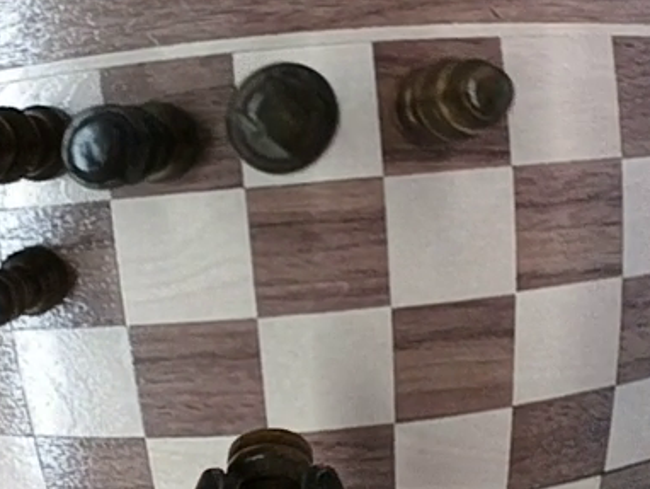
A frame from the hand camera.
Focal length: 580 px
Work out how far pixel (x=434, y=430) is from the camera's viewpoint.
14.0 cm
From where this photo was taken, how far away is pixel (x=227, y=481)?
8.4 cm
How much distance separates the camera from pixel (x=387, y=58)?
12.3 cm
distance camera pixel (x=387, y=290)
13.2 cm
